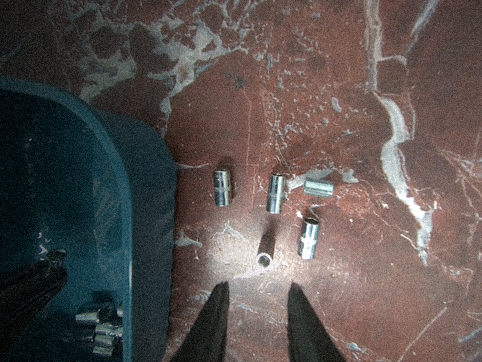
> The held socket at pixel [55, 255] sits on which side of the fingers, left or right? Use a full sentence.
To grasp the held socket at pixel [55, 255], the jaws have to slide left.
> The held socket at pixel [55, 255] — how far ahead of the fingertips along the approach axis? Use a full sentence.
Measured along the approach axis, the fingertips are short of the held socket at pixel [55, 255] by 5.6cm.
